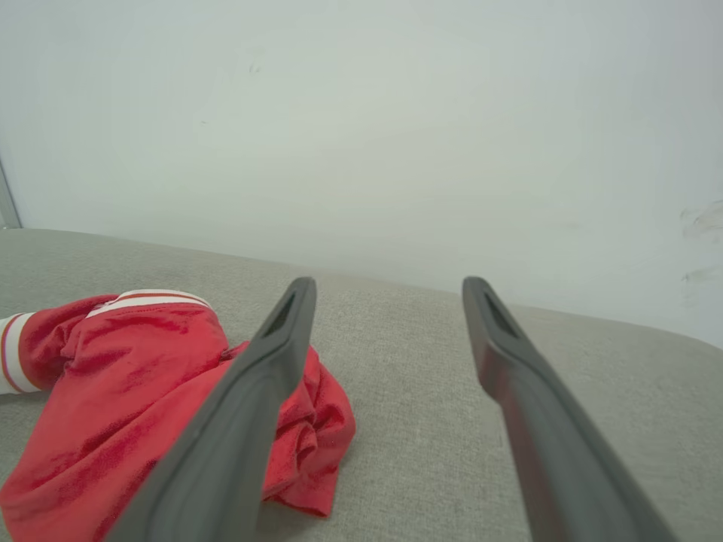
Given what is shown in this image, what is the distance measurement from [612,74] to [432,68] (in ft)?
0.820

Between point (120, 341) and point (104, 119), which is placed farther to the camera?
point (104, 119)

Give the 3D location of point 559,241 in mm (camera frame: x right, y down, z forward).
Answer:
(322, -49, 577)

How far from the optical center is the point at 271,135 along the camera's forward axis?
2.081 feet

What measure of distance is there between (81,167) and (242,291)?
606 mm

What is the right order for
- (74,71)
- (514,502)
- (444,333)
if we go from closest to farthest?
1. (514,502)
2. (444,333)
3. (74,71)

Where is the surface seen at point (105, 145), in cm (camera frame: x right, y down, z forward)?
(-50.1, -24.5, 73.0)

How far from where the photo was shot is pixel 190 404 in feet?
0.630

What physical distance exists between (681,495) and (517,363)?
0.267m

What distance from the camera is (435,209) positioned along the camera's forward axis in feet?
2.000

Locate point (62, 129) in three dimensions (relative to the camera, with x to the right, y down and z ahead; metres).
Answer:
(-0.595, -0.282, 0.741)

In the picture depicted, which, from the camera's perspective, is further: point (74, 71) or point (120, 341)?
point (74, 71)

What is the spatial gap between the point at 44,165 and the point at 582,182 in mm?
1043

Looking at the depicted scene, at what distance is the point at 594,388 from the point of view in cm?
31.2

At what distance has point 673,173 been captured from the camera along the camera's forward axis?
499 mm

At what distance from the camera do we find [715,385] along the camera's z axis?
0.331 m

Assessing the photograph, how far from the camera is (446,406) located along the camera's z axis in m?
0.279

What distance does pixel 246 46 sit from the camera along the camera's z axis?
1.934 feet

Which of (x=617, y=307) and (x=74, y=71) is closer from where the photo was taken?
(x=617, y=307)

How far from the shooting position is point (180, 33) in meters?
0.609

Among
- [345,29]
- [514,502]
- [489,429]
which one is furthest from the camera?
[345,29]

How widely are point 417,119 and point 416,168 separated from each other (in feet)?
0.244

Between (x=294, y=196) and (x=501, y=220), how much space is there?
36.3 cm
